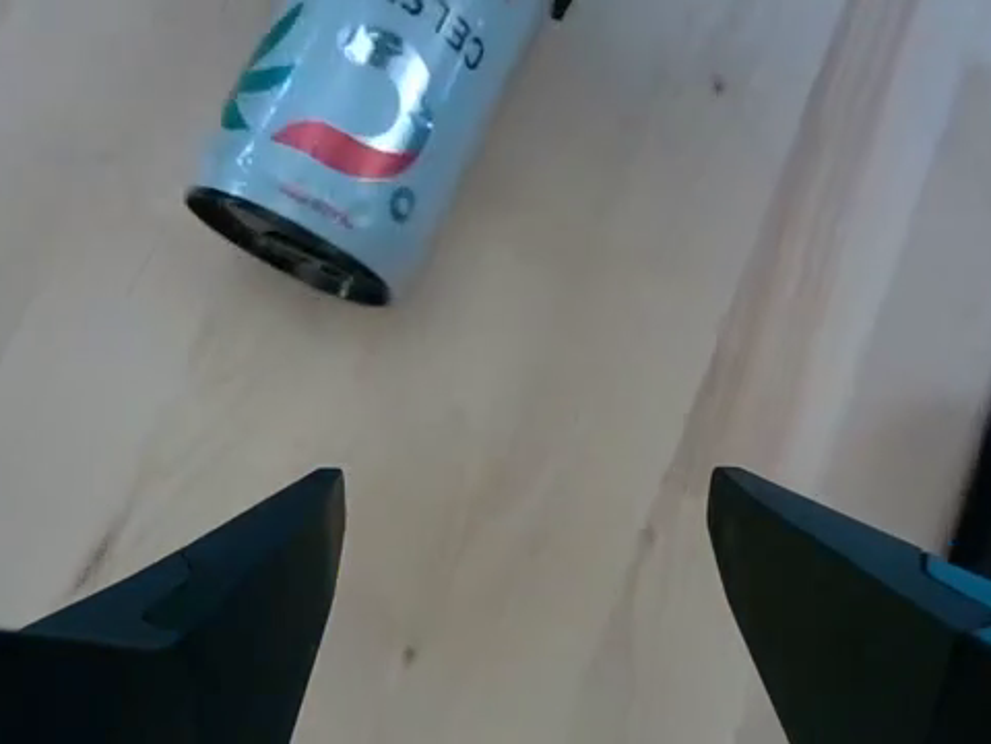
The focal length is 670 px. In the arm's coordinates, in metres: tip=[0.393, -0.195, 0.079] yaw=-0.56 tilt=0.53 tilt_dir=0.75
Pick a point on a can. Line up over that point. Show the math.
Can: pixel (366, 94)
Where the gripper would land: (450, 491)
Gap right in the picture ≈ -0.026 m
Gap up in the picture ≈ 0.086 m
Picture right, in the arm's axes = (cos(yaw), sin(yaw)) = (cos(-0.56), sin(-0.56)) = (0.847, -0.531)
Picture up, in the arm's axes = (-sin(yaw), cos(yaw)) = (0.531, 0.847)
Move = gap right × picture right + gap up × picture up = -0.026 × (0.847, -0.531) + 0.086 × (0.531, 0.847) = (0.024, 0.087) m
Target = tip + move = (0.393, -0.195) + (0.024, 0.087) = (0.417, -0.108) m
Length of the move = √(0.024² + 0.087²) = 0.090 m
Lined up before the move (within 0.02 m)? 0.090 ≥ 0.02, so no
